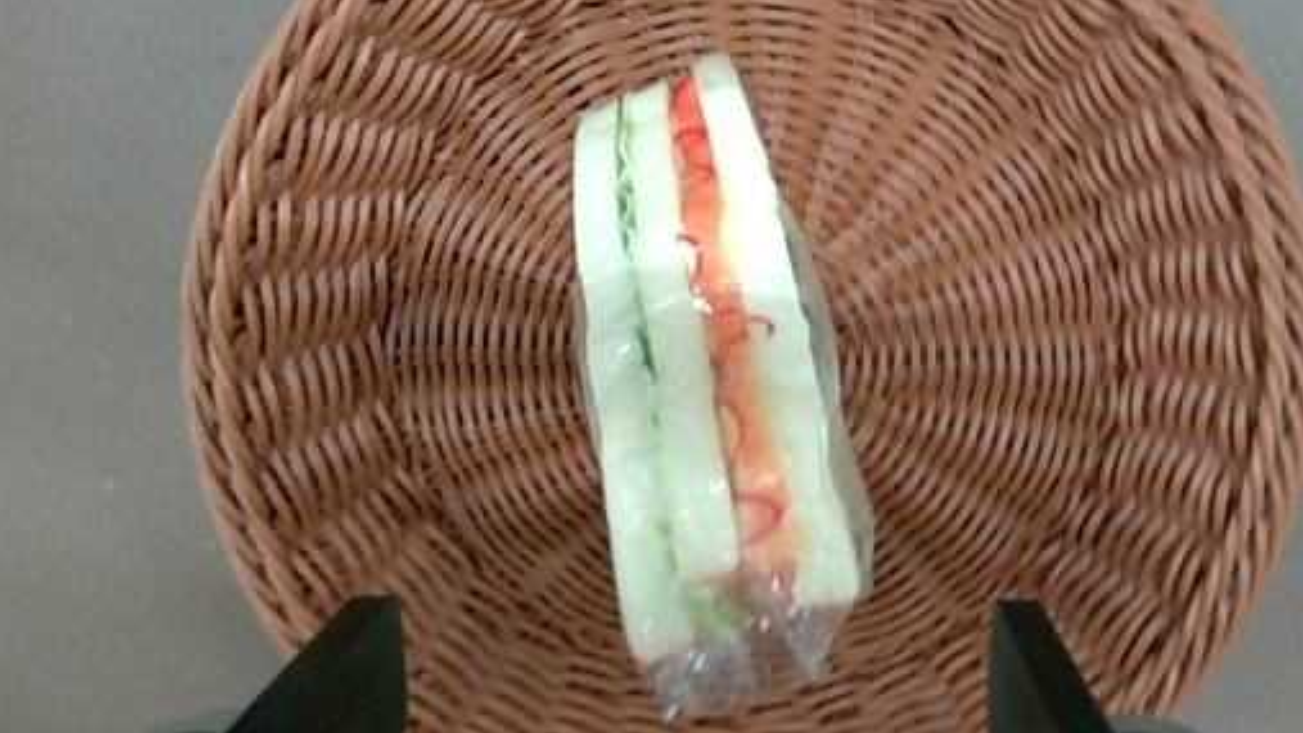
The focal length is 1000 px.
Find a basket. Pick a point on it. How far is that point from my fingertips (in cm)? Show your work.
Where the fingertips would meet: pixel (704, 616), depth ~ 16.3 cm
Basket: pixel (1054, 181), depth ~ 29.1 cm
Forward = object depth - fingertip depth = 29.1 - 16.3 = 12.8 cm
Right of the fingertips ~ 9.3 cm
Down from the fingertips ~ -8.6 cm
Total distance = sqrt(forward**2 + right**2 + down**2) = sqrt(12.8**2 + 9.3**2 + (-8.6)**2) = 18.0 cm
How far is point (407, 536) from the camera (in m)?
0.30
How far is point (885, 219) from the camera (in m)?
0.29
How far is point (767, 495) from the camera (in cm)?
19.5
